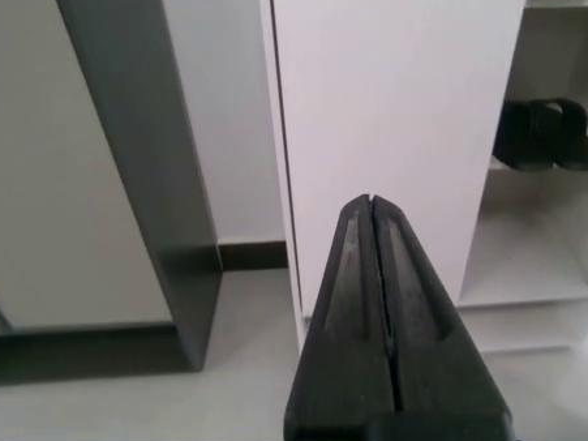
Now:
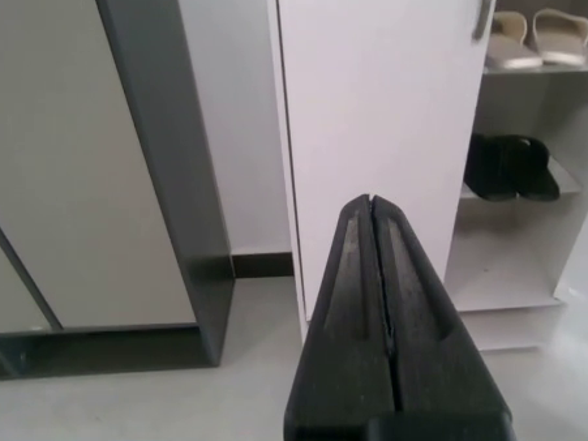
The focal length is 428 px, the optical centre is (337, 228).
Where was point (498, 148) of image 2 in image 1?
[528, 110]
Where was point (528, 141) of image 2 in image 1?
[560, 107]
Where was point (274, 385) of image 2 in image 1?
[266, 393]
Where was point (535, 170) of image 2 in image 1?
[572, 135]
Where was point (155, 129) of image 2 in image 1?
[112, 81]
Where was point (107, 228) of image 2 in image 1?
[57, 207]
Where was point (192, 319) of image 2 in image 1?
[168, 317]
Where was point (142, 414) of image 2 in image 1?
[111, 429]
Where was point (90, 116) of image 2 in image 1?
[22, 58]
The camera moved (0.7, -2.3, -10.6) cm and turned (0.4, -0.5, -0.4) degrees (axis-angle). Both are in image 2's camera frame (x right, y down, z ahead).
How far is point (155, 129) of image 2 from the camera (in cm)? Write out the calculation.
Match in image 1: (112, 81)
Lens distortion: small
With the camera's turn undone = (112, 81) rotated by (-0.4, 0.5, 0.4) degrees = (118, 83)
Shift in y = 83 - 129 = -46 px
Pixels from centre = 83 - 228 = -145 px
Depth = (focal length * move down - pixels from centre * move ahead) / shift = (428 * (-2.3) - (-145) * (-10.6)) / (-46) = (-984.4 - 1537) / (-46) = -2521.4 / (-46) = 54.8 cm
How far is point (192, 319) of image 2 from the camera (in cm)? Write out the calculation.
Match in image 1: (168, 317)
Lens distortion: small
With the camera's turn undone = (168, 317) rotated by (-0.4, 0.5, 0.4) degrees = (171, 319)
Shift in x = 171 - 192 = -21 px
Pixels from centre = 171 - 337 = -166 px
Depth = (focal length * move right - pixels from centre * move ahead) / shift = (428 * 0.7 - (-166) * (-10.6)) / (-21) = (299.6 - 1759.6) / (-21) = -1460 / (-21) = 69.5 cm
